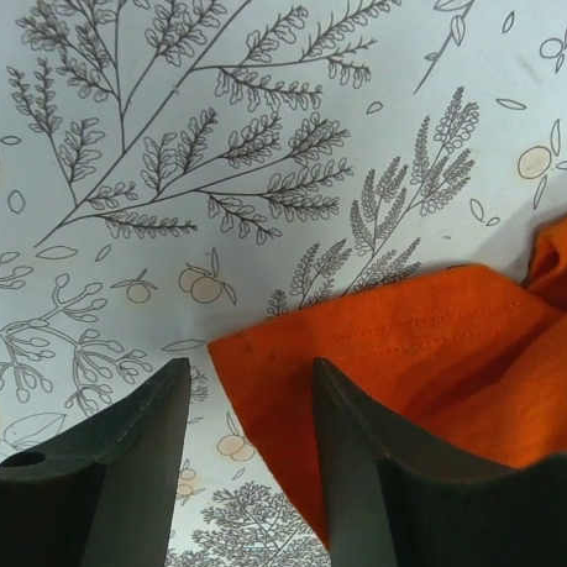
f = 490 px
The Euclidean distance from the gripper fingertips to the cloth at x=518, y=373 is 7.9 cm.
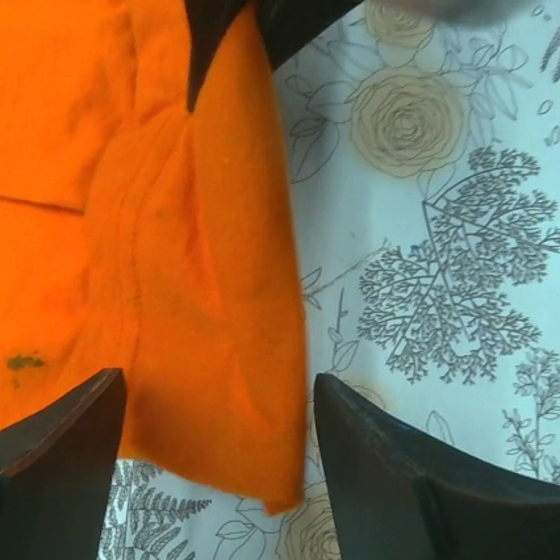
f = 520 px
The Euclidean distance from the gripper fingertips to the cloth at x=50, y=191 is 9.2 cm.
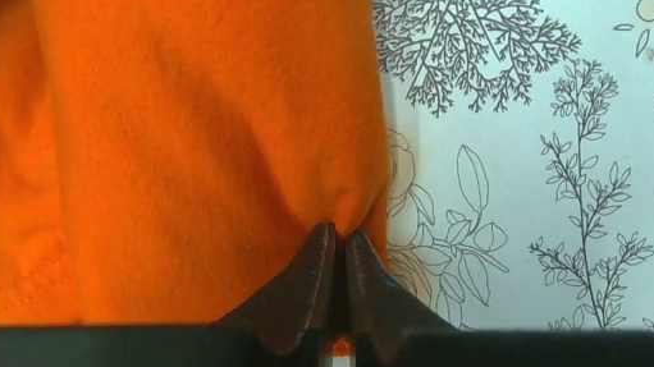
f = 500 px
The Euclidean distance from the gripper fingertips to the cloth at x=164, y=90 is 6.4 cm.
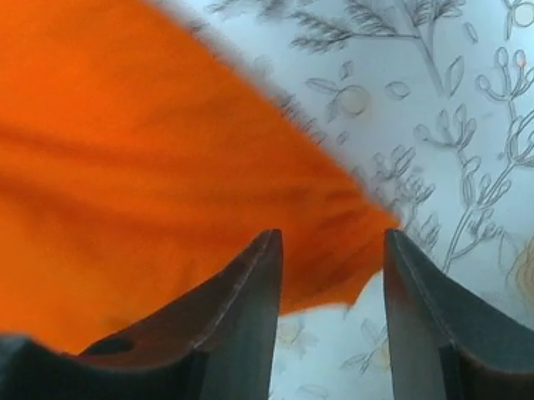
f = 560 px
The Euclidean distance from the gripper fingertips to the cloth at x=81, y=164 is 8.0 cm.
